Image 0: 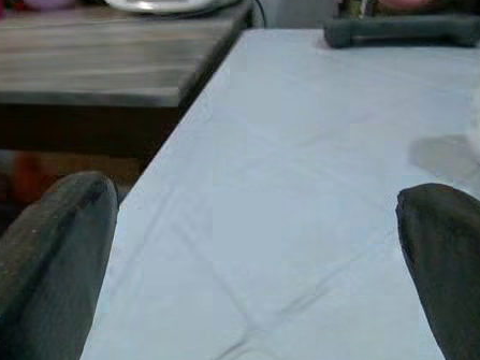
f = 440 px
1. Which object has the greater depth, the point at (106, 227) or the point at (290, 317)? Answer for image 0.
I think the point at (290, 317).
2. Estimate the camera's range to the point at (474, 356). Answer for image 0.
Roughly 7.6 cm.
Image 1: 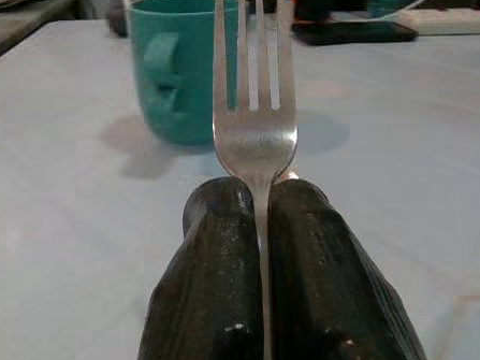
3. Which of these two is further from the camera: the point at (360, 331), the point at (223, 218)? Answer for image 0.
Probably the point at (223, 218).
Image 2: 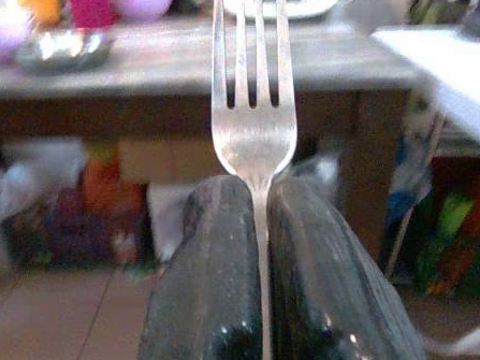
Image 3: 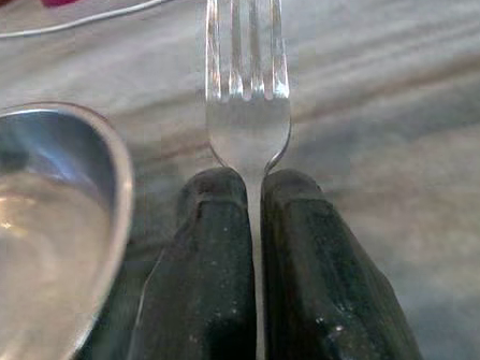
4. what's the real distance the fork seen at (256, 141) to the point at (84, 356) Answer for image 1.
Around 11.0 cm, point to point.
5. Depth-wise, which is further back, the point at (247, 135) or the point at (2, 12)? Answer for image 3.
The point at (2, 12), I'd say.
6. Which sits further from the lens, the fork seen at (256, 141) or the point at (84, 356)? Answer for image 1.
The point at (84, 356), it's more distant.
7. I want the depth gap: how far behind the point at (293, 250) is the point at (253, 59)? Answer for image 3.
It's 6.9 cm farther away.
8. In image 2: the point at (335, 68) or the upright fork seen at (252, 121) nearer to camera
That would be the upright fork seen at (252, 121).
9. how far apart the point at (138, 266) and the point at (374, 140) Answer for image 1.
Best guess: 20.0 cm.
